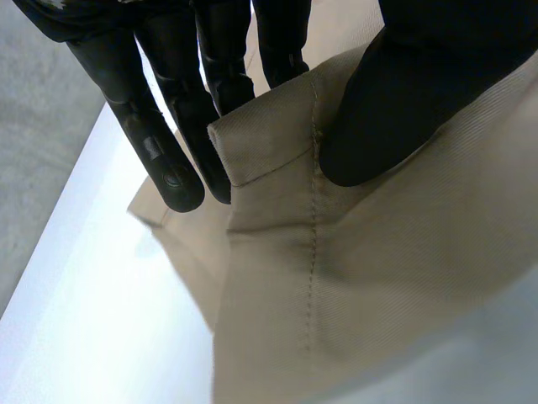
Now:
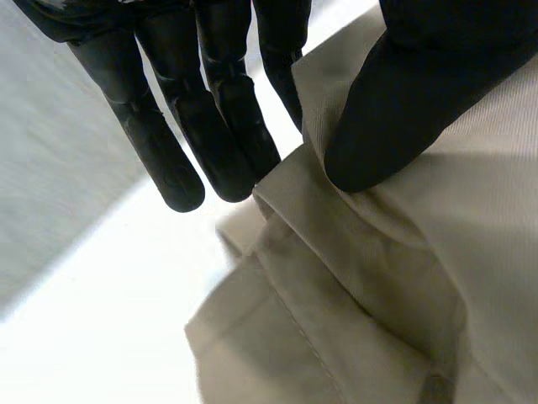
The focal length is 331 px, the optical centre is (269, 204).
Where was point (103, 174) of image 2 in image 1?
[6, 206]
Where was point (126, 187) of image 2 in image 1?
[40, 210]
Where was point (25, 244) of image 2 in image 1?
out of view
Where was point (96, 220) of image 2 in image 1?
[21, 257]
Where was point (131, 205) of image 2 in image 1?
[53, 227]
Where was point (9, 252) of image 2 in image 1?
out of view
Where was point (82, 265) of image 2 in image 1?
[25, 309]
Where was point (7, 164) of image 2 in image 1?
out of view
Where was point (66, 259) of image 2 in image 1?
[5, 309]
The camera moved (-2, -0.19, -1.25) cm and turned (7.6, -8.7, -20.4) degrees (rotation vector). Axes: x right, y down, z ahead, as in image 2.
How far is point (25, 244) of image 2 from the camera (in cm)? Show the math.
In image 1: out of view, so can't triangulate
Estimated depth: about 46.0 cm
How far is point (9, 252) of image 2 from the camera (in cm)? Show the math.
In image 1: out of view, so can't triangulate
Estimated depth: about 45.0 cm
